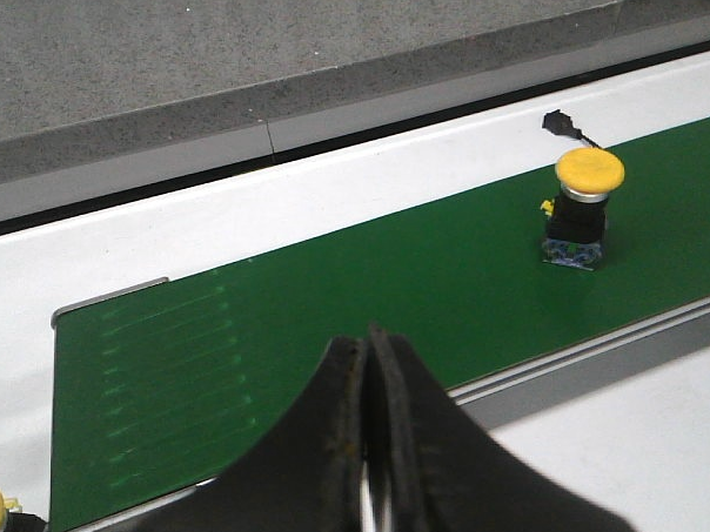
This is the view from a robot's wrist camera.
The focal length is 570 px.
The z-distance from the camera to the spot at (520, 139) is twenty-three inches.
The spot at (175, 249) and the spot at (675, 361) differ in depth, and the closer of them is the spot at (675, 361).
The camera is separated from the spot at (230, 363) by fourteen inches.
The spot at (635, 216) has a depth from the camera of sixteen inches.
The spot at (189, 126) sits twenty-one inches from the camera.
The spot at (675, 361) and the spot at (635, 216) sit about four inches from each other.
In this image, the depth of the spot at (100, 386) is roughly fourteen inches.
